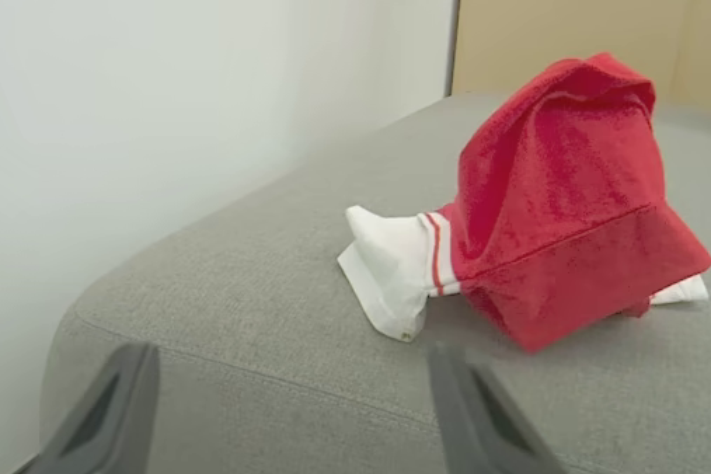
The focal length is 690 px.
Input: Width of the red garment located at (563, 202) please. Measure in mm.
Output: 112
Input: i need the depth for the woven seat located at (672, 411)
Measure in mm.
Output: 364
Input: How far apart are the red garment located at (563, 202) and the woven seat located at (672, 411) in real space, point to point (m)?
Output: 0.13
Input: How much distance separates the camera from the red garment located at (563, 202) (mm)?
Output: 362
